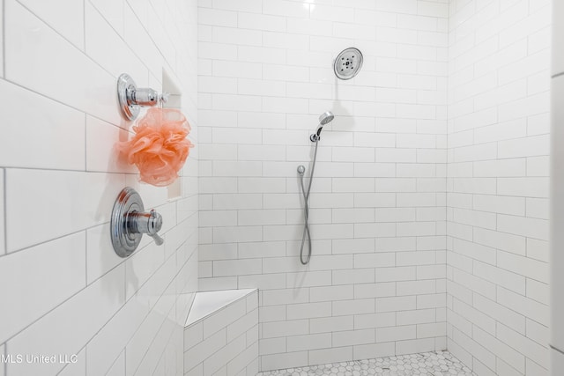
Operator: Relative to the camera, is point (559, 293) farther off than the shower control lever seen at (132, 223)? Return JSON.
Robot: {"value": false}
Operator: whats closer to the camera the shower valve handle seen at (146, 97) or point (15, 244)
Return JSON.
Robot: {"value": "point (15, 244)"}
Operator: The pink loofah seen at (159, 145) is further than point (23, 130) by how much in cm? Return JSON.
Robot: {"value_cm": 25.3}
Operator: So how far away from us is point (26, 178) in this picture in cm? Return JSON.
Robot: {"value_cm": 47.3}
